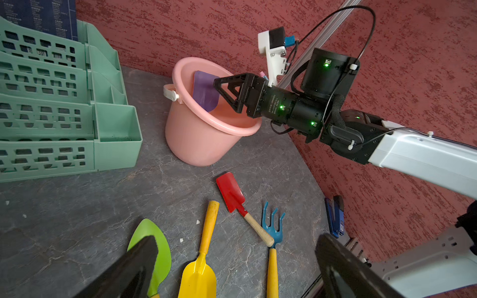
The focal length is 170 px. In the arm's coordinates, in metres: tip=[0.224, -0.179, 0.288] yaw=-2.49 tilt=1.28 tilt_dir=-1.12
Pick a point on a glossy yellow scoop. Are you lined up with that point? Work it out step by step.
Glossy yellow scoop: pixel (199, 280)
Going straight down, the gripper lands at: (142, 289)
Error right in the image ~ 0.094 m
Error up in the image ~ 0.015 m
Image right, in the arm's axes = (cos(yaw), sin(yaw)) = (cos(-2.49), sin(-2.49)) = (-0.795, -0.606)
Image up, in the arm's axes = (-sin(yaw), cos(yaw)) = (0.606, -0.795)
Move = error right * image right + error up * image up = 0.094 * (-0.795, -0.606) + 0.015 * (0.606, -0.795) = (-0.066, -0.069) m
Goal = tip + move = (0.224, -0.179) + (-0.066, -0.069) = (0.158, -0.248) m
Length of the move = sqrt((-0.066)**2 + (-0.069)**2) = 0.095 m
Lined up (within 0.02 m)? 0.095 >= 0.02, so no
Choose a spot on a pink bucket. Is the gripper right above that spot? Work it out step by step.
Pink bucket: pixel (202, 134)
Going straight down, the gripper lands at: (142, 289)
Error right in the image ~ 0.012 m
Error up in the image ~ 0.219 m
Image right, in the arm's axes = (cos(yaw), sin(yaw)) = (cos(-2.49), sin(-2.49)) = (-0.795, -0.606)
Image up, in the arm's axes = (-sin(yaw), cos(yaw)) = (0.606, -0.795)
Move = error right * image right + error up * image up = 0.012 * (-0.795, -0.606) + 0.219 * (0.606, -0.795) = (0.123, -0.181) m
Goal = tip + move = (0.224, -0.179) + (0.123, -0.181) = (0.347, -0.360) m
Length of the move = sqrt(0.123**2 + (-0.181)**2) = 0.219 m
Lined up (within 0.02 m)? 0.219 >= 0.02, so no
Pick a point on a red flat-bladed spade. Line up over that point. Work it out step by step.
Red flat-bladed spade: pixel (232, 195)
Going straight down, the gripper lands at: (142, 289)
Error right in the image ~ 0.162 m
Error up in the image ~ 0.198 m
Image right, in the arm's axes = (cos(yaw), sin(yaw)) = (cos(-2.49), sin(-2.49)) = (-0.795, -0.606)
Image up, in the arm's axes = (-sin(yaw), cos(yaw)) = (0.606, -0.795)
Move = error right * image right + error up * image up = 0.162 * (-0.795, -0.606) + 0.198 * (0.606, -0.795) = (-0.009, -0.256) m
Goal = tip + move = (0.224, -0.179) + (-0.009, -0.256) = (0.215, -0.435) m
Length of the move = sqrt((-0.009)**2 + (-0.256)**2) = 0.256 m
Lined up before the move (within 0.02 m)? 0.256 >= 0.02, so no
